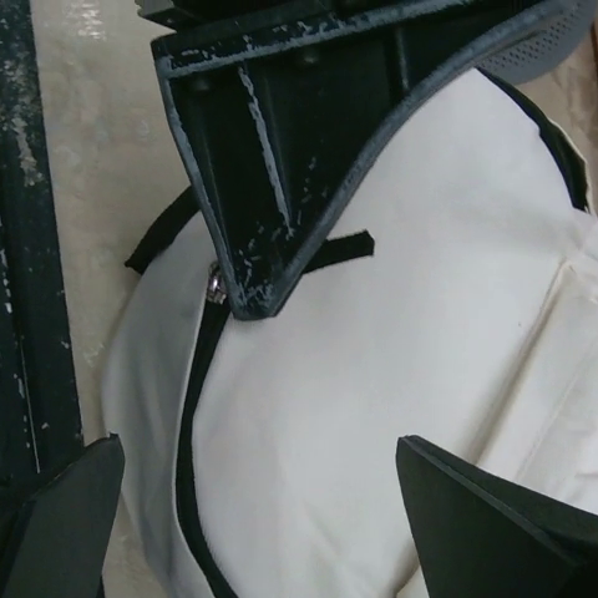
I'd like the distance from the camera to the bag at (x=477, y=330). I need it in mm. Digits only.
278

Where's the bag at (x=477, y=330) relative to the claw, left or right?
right

